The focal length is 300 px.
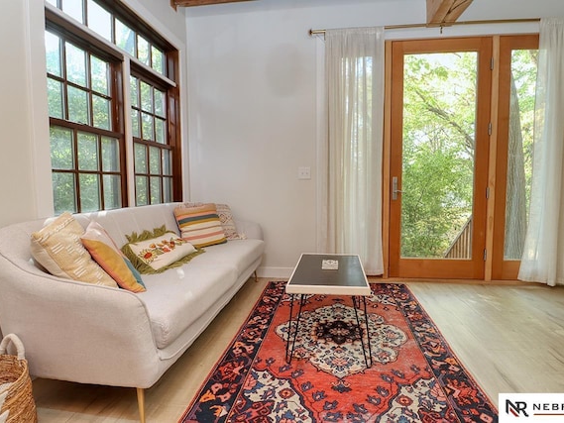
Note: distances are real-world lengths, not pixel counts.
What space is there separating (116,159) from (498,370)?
2990 millimetres

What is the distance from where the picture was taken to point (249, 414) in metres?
1.29

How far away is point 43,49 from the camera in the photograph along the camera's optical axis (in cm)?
175

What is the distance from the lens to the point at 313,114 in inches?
123

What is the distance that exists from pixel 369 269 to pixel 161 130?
8.57ft

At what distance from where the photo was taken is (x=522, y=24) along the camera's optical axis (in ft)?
8.93

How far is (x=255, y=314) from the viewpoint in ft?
7.60

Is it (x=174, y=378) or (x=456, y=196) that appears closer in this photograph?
(x=174, y=378)

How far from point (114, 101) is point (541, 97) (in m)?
3.80

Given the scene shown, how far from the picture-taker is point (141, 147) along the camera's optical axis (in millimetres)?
2811

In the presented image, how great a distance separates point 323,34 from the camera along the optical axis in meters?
3.01

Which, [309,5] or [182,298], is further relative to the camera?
[309,5]

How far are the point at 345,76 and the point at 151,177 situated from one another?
2169 millimetres

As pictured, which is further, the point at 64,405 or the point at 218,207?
the point at 218,207

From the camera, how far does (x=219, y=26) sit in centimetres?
323

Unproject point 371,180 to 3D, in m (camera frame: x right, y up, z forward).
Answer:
(0.91, 0.31, 2.96)

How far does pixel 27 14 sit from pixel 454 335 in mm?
3165

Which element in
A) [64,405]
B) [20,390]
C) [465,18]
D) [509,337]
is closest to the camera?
[20,390]

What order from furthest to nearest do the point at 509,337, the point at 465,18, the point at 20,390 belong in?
the point at 465,18 > the point at 509,337 > the point at 20,390

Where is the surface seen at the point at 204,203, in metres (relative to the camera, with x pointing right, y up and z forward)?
(-0.81, 0.08, 3.19)

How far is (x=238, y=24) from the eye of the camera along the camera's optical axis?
3.19 meters

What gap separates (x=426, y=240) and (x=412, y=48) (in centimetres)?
194

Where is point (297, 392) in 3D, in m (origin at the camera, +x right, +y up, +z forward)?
(0.08, -0.87, 1.42)
